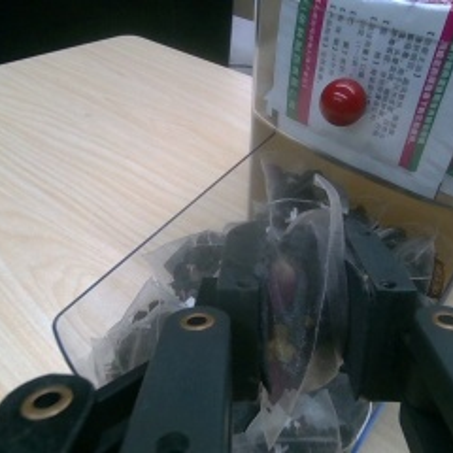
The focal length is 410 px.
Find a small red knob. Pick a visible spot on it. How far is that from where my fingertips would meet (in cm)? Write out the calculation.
Where the fingertips would meet: pixel (292, 250), depth ~ 11.2 cm
Small red knob: pixel (342, 100), depth ~ 14.9 cm
Forward = object depth - fingertip depth = 14.9 - 11.2 = 3.7 cm
Right of the fingertips ~ 2.1 cm
Down from the fingertips ~ -5.2 cm
Total distance = sqrt(forward**2 + right**2 + down**2) = sqrt(3.7**2 + 2.1**2 + (-5.2)**2) = 6.7 cm
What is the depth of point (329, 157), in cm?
18.2
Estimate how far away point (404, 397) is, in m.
0.08
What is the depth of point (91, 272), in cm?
26.2
